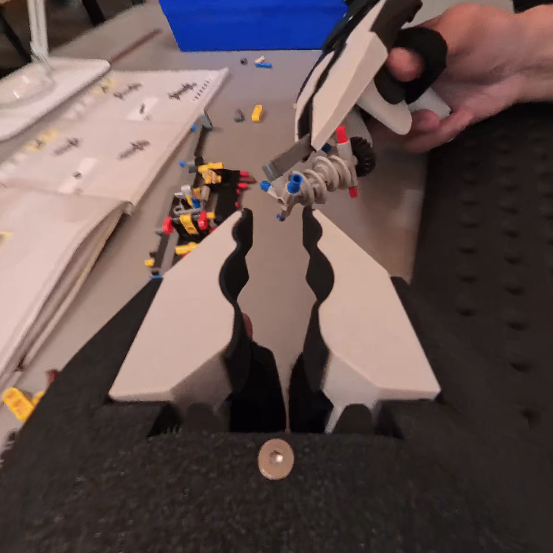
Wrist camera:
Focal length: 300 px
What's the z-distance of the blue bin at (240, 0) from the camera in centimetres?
~37.5 cm
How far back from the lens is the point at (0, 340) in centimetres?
~20.7 cm
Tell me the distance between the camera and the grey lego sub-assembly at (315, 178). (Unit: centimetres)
~13.9 cm
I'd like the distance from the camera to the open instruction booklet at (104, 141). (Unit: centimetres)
~33.2 cm
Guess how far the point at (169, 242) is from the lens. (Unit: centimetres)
~23.5 cm
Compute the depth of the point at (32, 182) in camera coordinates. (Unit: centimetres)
~30.5 cm
